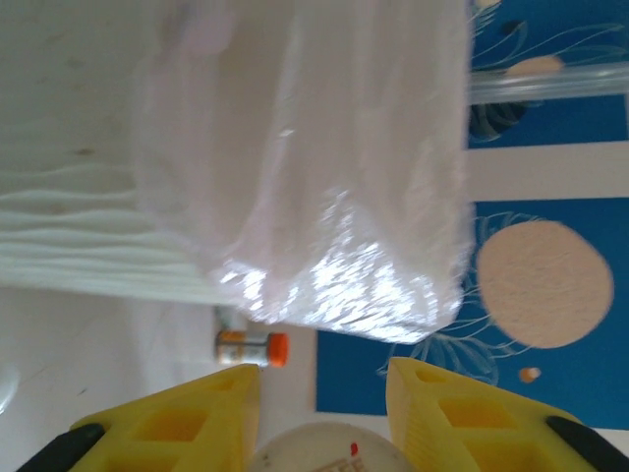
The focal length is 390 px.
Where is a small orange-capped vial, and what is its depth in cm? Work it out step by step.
Location: (265, 349)
Edges: (215, 346), (288, 350)
Size in pixels = sqrt((288 - 215)^2 + (350 - 346)^2) = 73 px
True size ≈ 11.5 cm
Depth = focal length * true size / size in pixels = 390 * 11.5 / 73 = 61.4 cm
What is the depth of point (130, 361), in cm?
40.9
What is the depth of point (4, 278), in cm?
23.9
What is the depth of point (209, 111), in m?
0.118
